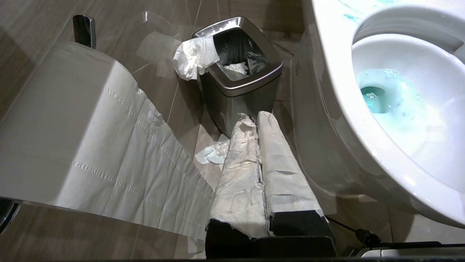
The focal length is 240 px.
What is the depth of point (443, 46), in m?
0.513
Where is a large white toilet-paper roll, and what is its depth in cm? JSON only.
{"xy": [72, 127], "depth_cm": 14.3}
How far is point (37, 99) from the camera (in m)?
0.140
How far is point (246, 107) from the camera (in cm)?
64.4
